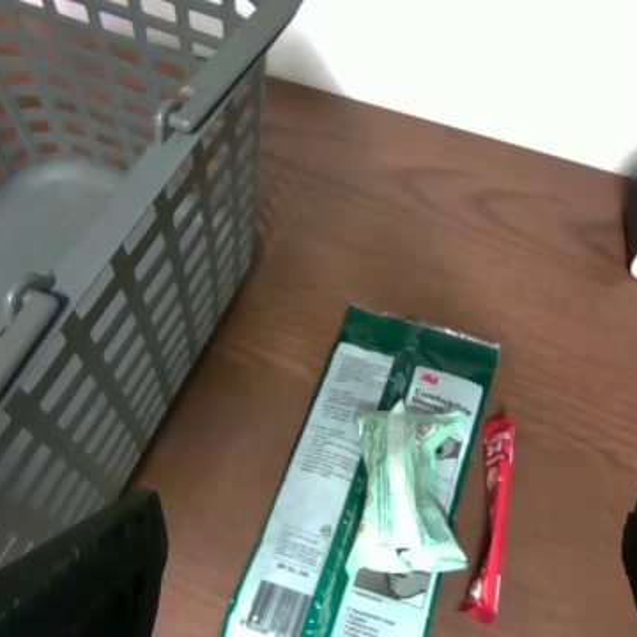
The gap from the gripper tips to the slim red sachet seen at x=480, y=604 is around 35.3 cm.
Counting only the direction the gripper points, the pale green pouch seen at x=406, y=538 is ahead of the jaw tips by 21.4 cm.
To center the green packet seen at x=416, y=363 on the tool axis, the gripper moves 2.3 cm right and 18.0 cm down.
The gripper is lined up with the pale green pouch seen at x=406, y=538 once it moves 1.1 cm right and 23.4 cm down.
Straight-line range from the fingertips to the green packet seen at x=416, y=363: 40.1 cm.
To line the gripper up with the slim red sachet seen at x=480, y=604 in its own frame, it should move 6.3 cm right and 28.3 cm down.
